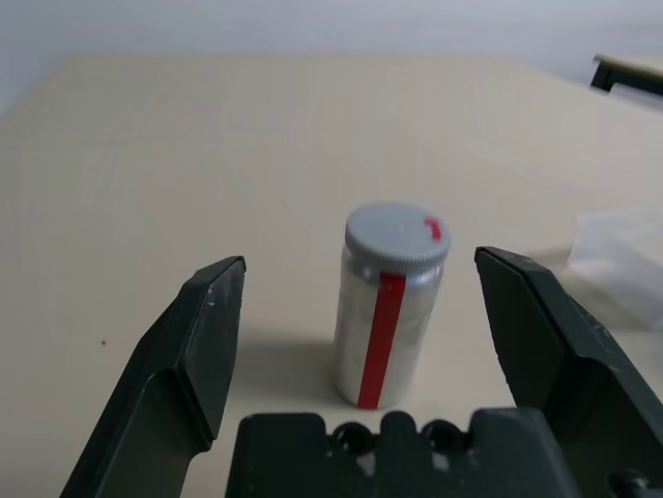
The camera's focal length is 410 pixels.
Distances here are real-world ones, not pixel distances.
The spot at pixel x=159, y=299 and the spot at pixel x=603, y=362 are 0.28 m apart.
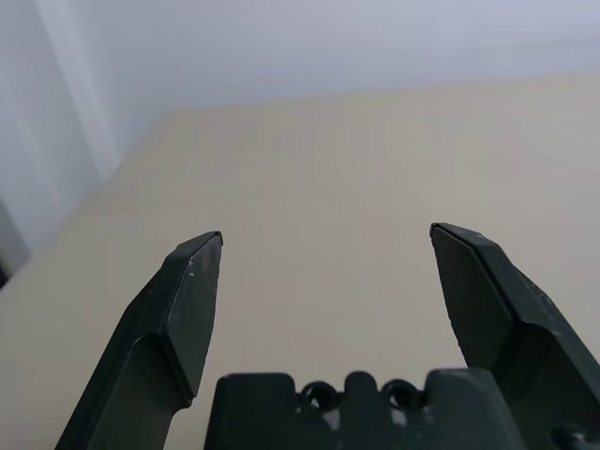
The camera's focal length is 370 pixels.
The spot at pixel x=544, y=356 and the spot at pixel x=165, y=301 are 0.08 m apart.
